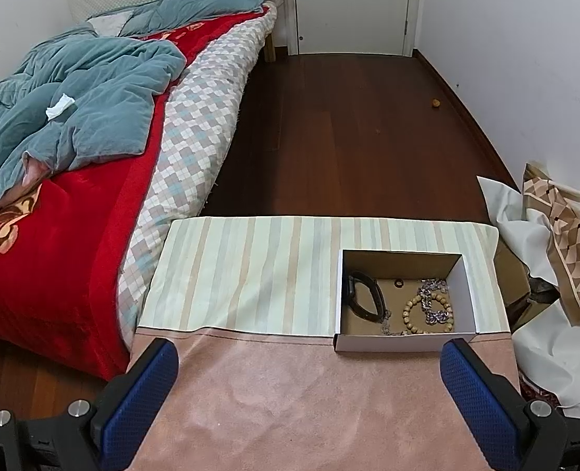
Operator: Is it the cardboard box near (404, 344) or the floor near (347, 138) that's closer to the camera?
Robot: the cardboard box
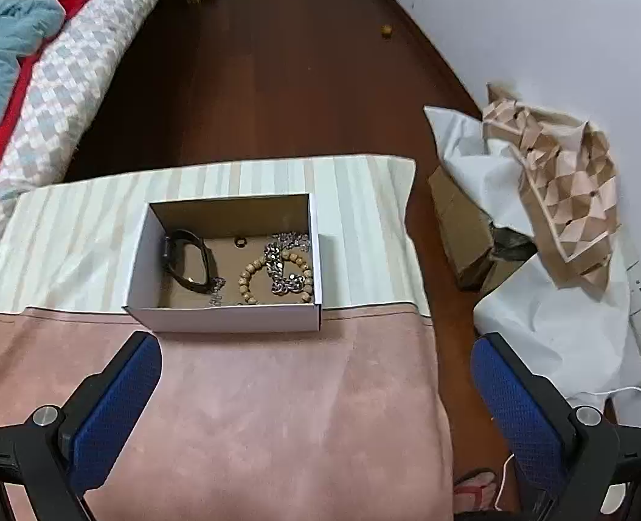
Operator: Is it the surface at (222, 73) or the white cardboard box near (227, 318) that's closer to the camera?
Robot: the white cardboard box near (227, 318)
